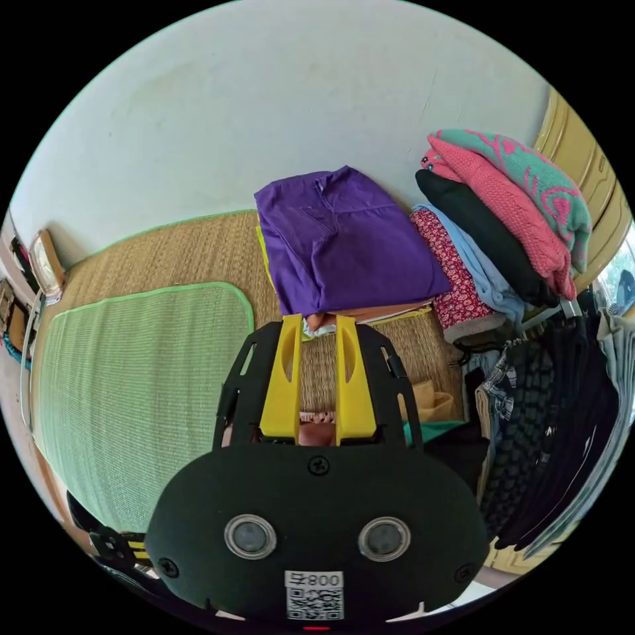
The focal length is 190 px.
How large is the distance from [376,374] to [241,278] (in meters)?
0.372

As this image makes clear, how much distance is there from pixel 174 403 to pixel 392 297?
42.0 cm

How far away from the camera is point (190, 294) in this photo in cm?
34.4

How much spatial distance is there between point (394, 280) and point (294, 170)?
1.161 ft

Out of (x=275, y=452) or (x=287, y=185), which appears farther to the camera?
(x=287, y=185)

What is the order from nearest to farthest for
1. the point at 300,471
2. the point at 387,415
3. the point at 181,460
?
the point at 300,471
the point at 387,415
the point at 181,460

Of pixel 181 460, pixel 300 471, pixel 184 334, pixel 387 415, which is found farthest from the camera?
pixel 184 334

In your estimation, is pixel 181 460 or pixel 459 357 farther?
pixel 459 357

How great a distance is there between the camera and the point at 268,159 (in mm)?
318

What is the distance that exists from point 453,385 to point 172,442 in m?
0.550

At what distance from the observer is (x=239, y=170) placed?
326mm

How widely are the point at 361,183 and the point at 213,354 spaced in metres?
0.489

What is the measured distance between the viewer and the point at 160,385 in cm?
26.1

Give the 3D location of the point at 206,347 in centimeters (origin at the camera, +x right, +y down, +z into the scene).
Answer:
(-21.2, 4.8, 30.5)

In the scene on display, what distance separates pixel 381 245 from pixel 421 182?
22.6cm

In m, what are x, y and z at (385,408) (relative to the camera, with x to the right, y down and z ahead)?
(0.026, 0.034, 0.065)

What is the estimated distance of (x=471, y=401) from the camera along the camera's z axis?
26.2cm

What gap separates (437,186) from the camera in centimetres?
28.1

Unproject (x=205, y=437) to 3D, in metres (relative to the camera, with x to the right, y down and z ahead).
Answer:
(-0.194, 0.195, 0.241)

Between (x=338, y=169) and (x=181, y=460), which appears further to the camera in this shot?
(x=338, y=169)

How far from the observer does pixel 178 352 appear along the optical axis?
0.958 ft

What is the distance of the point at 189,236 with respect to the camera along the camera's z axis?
1.327ft

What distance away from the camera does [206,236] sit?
0.410 meters
